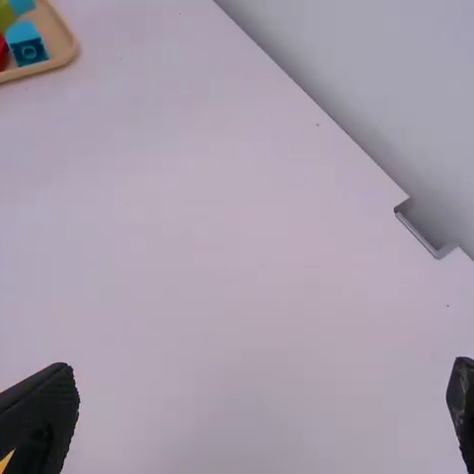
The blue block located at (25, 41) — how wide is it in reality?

approximately 3.2 centimetres

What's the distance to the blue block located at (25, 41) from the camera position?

approximately 37.8 centimetres

